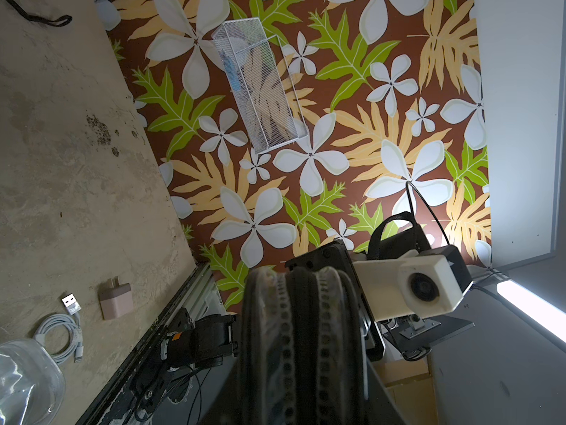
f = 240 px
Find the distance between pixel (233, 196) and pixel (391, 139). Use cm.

50.2 centimeters

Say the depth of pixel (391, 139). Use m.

0.679 meters

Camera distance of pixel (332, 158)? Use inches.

27.5 inches

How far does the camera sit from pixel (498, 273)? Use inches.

29.0 inches

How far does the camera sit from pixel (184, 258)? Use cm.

67.9 centimeters

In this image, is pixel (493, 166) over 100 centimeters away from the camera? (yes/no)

no

